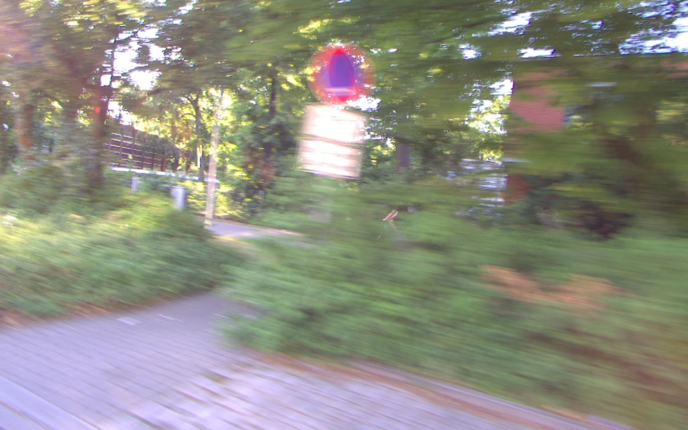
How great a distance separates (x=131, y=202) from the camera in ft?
29.5

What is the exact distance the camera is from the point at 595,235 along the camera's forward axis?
656 inches

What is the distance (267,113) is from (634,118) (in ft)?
60.0

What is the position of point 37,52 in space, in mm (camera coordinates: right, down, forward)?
(-5342, -2728, 7641)

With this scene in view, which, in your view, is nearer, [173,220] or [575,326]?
[575,326]

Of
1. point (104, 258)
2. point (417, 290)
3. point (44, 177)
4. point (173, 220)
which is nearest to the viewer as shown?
point (417, 290)

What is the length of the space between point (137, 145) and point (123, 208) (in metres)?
60.6

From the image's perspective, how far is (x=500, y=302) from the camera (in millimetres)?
4517

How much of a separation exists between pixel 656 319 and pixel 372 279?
2.24m

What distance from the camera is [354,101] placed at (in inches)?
188

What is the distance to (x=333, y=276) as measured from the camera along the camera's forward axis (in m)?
5.07

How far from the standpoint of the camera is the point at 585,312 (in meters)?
3.79

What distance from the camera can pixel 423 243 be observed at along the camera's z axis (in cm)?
554

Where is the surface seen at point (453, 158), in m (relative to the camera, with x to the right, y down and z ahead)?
(4.08, -2.05, 17.61)

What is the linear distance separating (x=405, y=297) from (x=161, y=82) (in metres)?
6.06

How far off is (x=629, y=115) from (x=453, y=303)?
2492mm

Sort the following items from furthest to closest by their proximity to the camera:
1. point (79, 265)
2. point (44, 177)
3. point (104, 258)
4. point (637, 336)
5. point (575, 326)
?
point (44, 177) > point (104, 258) > point (79, 265) > point (575, 326) > point (637, 336)

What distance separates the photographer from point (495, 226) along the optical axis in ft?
55.1

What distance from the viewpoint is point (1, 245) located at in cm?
516

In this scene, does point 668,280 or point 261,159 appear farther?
point 261,159

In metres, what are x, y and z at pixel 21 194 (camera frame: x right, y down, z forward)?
(-6.35, -0.40, 8.62)

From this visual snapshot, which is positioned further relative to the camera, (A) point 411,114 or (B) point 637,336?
(A) point 411,114

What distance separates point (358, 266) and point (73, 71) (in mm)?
6310
